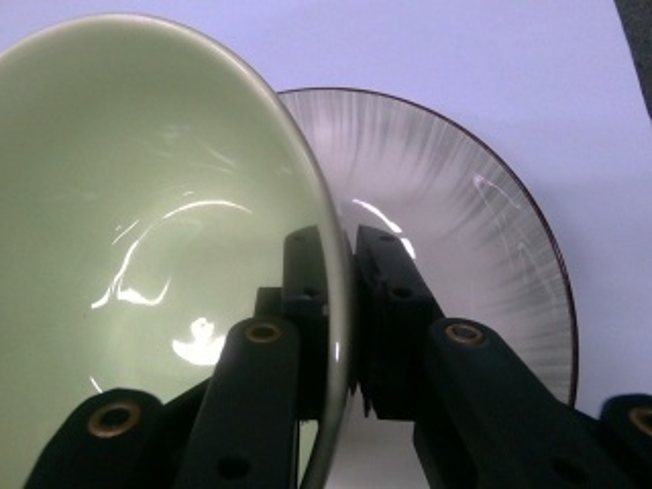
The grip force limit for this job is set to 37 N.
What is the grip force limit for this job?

37 N

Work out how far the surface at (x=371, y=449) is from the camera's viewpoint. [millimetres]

148 mm

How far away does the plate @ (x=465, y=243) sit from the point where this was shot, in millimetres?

156 mm

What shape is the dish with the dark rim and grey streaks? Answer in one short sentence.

It is round.

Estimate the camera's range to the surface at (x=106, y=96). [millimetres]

134 mm

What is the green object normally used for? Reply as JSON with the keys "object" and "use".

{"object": "bowl", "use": "holding or serving food"}

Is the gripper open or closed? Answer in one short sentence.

The gripper is closed on the rim of the bowl.

